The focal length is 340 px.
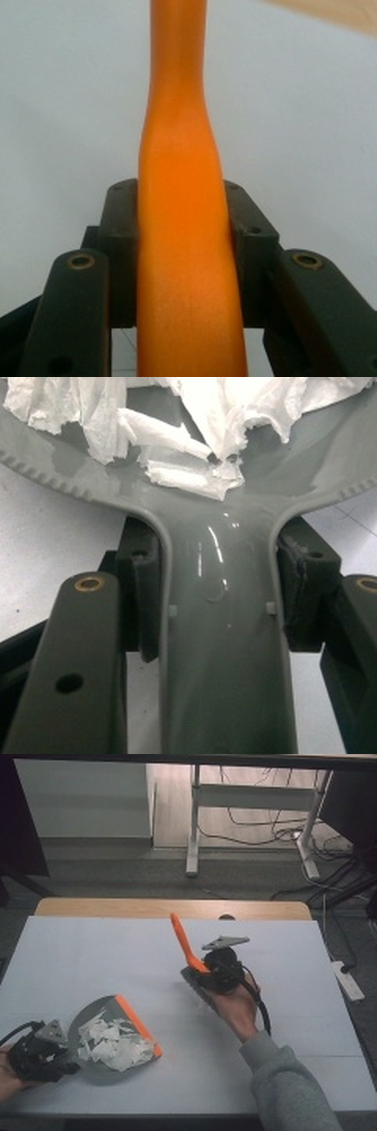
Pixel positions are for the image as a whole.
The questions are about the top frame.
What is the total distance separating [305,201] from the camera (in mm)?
193

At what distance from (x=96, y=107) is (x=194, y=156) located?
15.2 centimetres

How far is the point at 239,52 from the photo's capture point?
25.8 cm

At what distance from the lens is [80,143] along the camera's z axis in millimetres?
211

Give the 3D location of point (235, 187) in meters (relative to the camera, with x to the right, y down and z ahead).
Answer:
(0.014, 0.000, 0.108)

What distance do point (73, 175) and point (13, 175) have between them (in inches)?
1.48

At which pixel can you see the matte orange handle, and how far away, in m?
(182, 141), 0.100 m

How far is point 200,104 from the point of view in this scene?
0.113 metres

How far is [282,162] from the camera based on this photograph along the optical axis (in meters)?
0.206

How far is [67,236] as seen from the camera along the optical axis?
0.579ft

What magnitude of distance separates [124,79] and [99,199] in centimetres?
9.9

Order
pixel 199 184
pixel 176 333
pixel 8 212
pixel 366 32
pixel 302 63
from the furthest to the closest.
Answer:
pixel 366 32 > pixel 302 63 > pixel 8 212 > pixel 199 184 > pixel 176 333

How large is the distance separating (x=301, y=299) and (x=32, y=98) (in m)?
0.228

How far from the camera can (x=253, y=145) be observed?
21.2 centimetres

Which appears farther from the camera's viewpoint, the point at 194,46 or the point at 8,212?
the point at 8,212

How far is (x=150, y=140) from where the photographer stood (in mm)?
101

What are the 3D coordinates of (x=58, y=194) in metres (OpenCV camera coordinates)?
(-0.076, 0.003, 0.191)

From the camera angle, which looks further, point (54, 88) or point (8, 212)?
point (54, 88)
